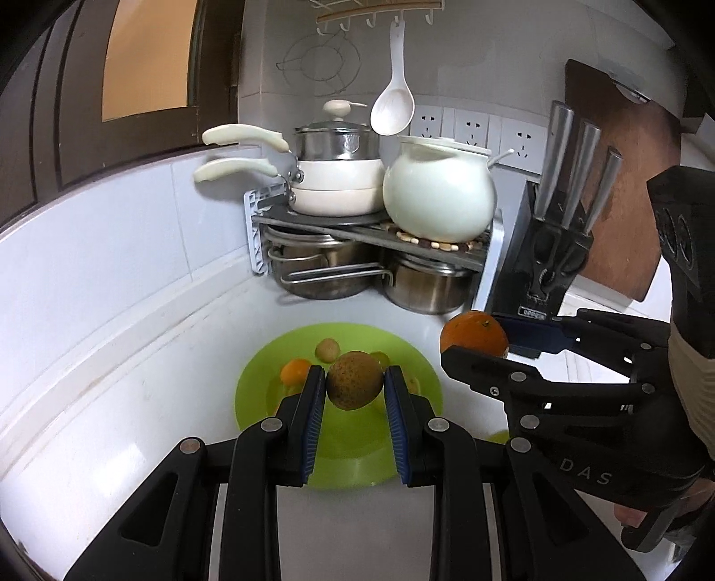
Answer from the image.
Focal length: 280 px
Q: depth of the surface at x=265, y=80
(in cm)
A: Roughly 35.6 cm.
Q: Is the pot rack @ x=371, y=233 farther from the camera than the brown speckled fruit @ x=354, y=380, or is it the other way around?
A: The pot rack.
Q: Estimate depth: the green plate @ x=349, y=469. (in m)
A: Roughly 0.206 m.
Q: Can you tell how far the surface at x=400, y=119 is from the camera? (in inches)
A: Roughly 13.1 in.
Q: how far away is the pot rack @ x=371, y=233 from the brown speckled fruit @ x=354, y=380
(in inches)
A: Roughly 11.1 in.
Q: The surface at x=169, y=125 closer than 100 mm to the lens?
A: No.
